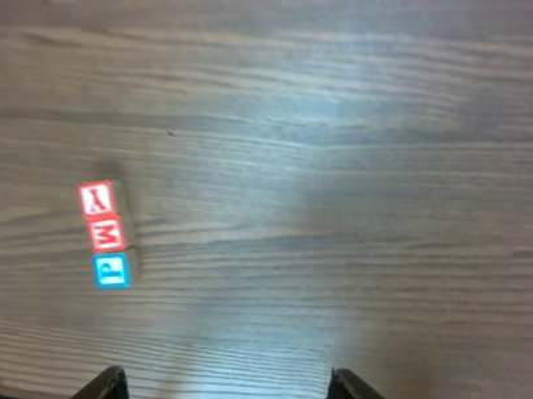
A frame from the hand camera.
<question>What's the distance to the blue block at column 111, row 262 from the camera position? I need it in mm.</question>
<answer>377 millimeters.</answer>
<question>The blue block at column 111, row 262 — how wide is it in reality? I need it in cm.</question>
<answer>3.2 centimeters.</answer>
